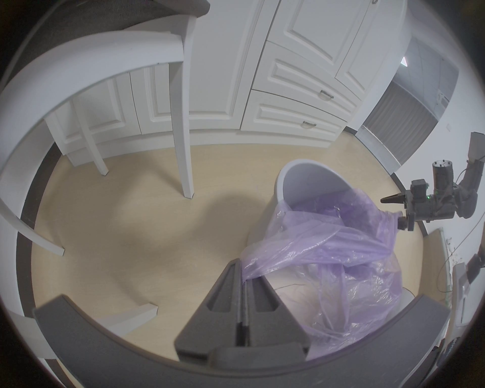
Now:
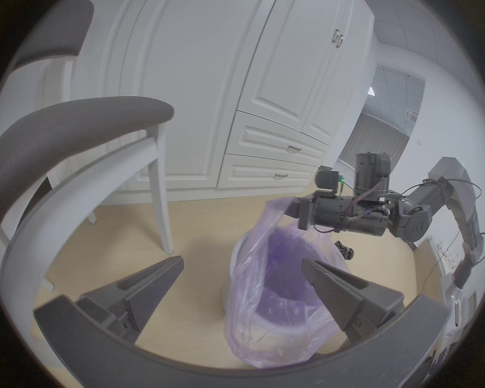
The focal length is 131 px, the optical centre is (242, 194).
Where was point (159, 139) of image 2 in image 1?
[186, 39]
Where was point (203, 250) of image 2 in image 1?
[226, 195]
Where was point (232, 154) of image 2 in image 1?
[259, 90]
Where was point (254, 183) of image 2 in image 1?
[281, 128]
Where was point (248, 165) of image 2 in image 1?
[277, 106]
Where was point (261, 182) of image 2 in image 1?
[288, 128]
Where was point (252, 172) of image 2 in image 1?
[280, 115]
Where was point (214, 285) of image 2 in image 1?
[239, 232]
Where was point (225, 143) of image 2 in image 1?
[252, 76]
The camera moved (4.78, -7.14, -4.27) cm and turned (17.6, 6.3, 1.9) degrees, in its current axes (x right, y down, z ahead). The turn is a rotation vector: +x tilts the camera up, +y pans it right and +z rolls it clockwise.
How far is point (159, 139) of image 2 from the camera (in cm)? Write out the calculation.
Same point in image 1: (186, 39)
Lens distortion: too large to triangulate
Depth ≈ 18.8 cm
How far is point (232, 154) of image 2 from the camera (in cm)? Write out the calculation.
Same point in image 1: (259, 90)
Lens distortion: too large to triangulate
Depth ≈ 56.0 cm
